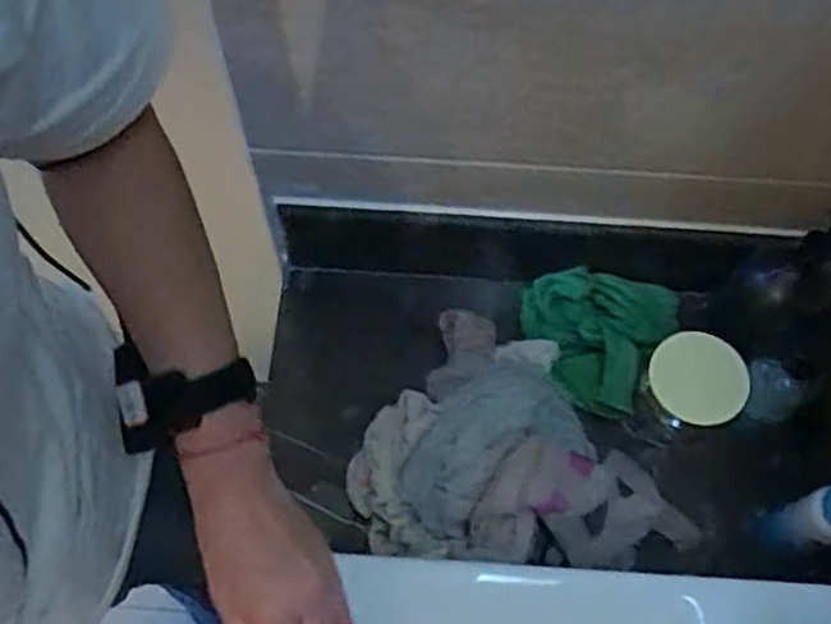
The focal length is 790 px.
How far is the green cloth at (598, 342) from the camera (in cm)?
78.1
